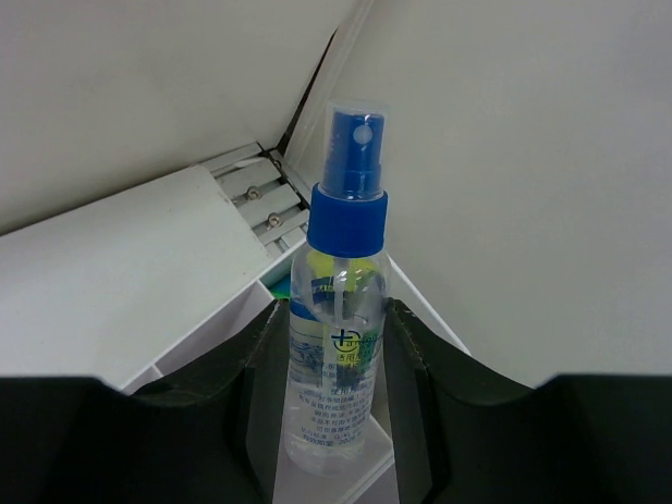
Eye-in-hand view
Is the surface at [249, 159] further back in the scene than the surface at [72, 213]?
yes

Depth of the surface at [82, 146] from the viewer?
243mm

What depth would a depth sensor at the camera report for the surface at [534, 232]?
303mm

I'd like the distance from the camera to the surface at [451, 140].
312mm

